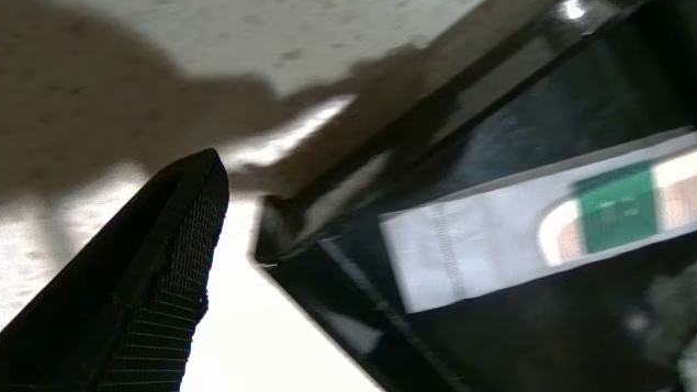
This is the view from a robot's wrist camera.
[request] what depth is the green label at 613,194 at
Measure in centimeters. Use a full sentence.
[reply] The green label at 613,194 sits 24.2 cm from the camera.
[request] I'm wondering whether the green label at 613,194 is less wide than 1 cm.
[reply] no
